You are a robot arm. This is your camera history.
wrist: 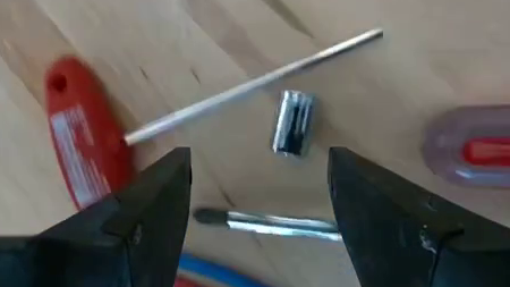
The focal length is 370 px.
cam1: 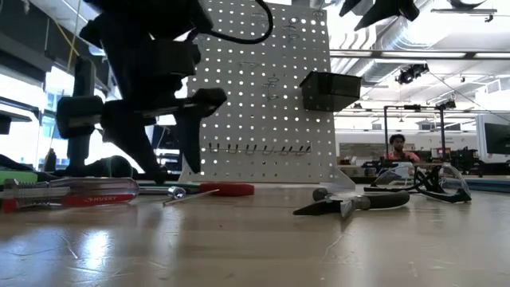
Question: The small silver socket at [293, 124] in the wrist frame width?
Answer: 1.2 cm

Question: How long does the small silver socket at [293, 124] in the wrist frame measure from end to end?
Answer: 2.1 cm

